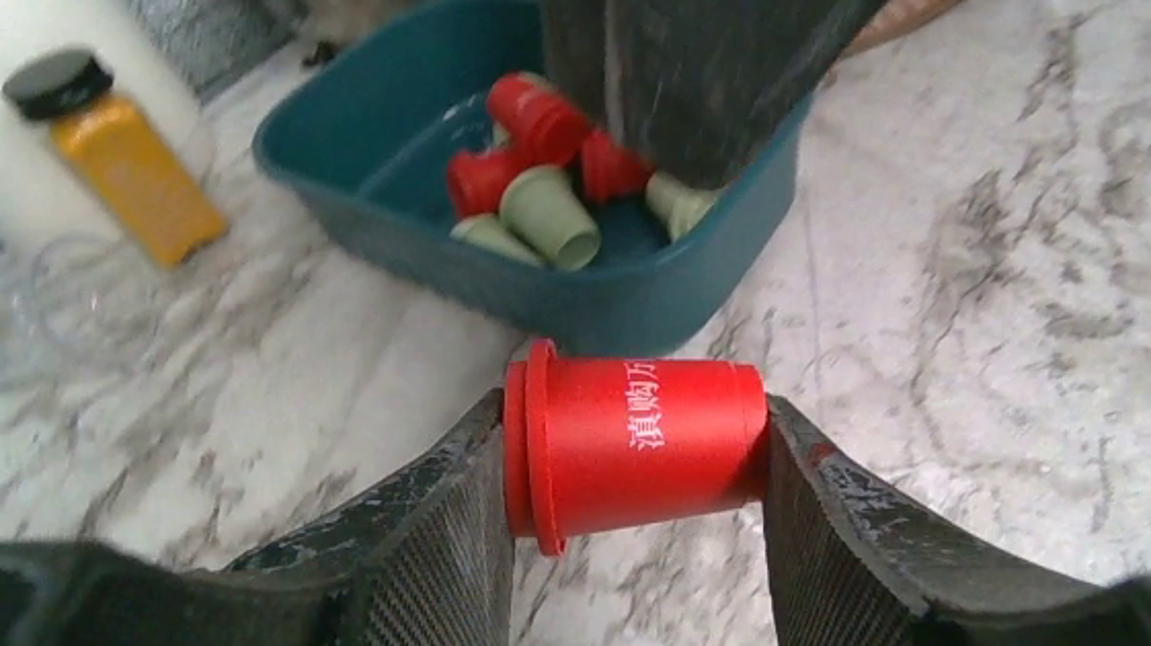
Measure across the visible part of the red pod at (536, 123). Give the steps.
Actual size ≈ 5.1 cm
Edges: (493, 87), (575, 156)
Size in the image = √((575 - 493)² + (156 - 87)²) = 107 px
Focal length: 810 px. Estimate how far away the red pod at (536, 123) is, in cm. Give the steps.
Depth = focal length · actual size / size in the image = 810 · 5.1 / 107 = 38.6 cm
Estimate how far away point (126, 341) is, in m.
0.392
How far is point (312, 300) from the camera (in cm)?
38.9
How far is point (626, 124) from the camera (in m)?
0.090
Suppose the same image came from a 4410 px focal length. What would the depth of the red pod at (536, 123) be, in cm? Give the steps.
Depth = focal length · actual size / size in the image = 4410 · 5.1 / 107 = 210.2 cm
